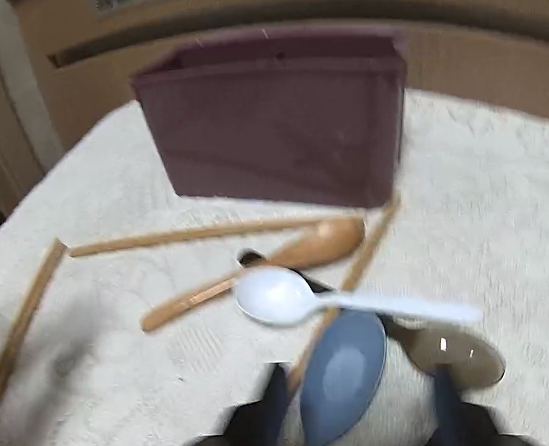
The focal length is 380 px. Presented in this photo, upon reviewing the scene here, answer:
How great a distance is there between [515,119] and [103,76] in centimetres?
53.8

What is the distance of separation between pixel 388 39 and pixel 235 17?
219 mm

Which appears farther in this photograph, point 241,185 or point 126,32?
point 126,32

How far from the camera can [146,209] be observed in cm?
30.8

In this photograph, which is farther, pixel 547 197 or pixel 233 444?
pixel 547 197

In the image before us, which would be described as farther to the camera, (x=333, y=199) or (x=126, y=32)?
(x=126, y=32)

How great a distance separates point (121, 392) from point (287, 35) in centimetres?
26.0

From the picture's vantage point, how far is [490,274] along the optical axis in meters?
0.195

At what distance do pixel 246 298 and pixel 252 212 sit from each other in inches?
3.20

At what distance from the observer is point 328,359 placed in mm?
150

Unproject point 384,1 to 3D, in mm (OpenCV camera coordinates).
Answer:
(90, -213, 310)

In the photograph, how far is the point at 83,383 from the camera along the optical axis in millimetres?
195

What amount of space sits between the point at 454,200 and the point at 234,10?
309 millimetres

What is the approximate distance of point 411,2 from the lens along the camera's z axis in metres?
0.300

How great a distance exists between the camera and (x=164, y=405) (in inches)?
6.93

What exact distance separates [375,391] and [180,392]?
0.100 meters

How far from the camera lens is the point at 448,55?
0.315 m

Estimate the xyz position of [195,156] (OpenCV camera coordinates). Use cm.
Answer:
(-5.9, -4.9, 27.6)

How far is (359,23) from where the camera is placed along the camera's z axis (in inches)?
13.22

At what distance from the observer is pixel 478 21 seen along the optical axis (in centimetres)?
28.3

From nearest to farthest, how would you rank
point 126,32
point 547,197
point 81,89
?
point 547,197 < point 126,32 < point 81,89

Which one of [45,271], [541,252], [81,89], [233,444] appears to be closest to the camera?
[233,444]

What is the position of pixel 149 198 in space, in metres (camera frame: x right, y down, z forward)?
(-0.108, -0.023, 0.320)
